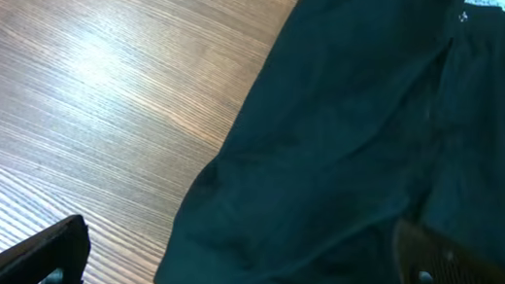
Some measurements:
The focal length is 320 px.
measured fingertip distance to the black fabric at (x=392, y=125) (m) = 0.340
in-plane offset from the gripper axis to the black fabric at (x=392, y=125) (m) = right: 0.181 and down: 0.102
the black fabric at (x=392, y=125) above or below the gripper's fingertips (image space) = above
